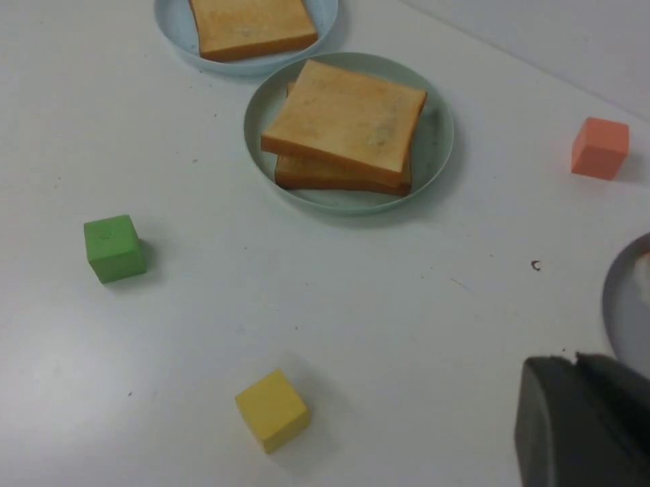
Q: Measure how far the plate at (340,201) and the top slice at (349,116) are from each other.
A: About 7.2 cm apart.
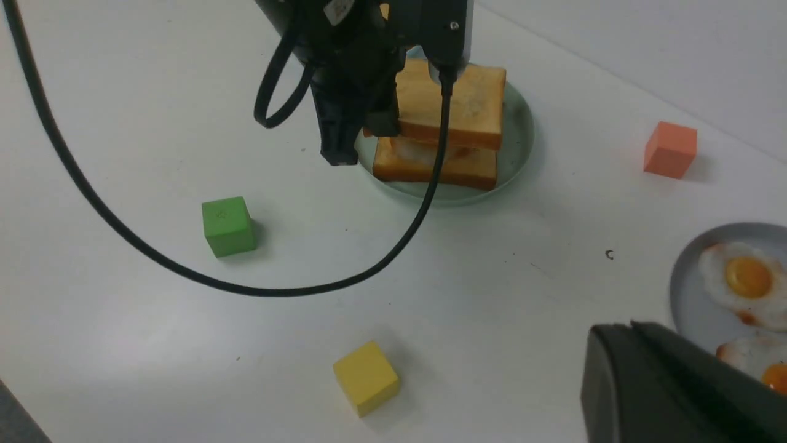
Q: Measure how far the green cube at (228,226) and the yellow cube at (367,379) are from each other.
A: About 17.4 cm apart.
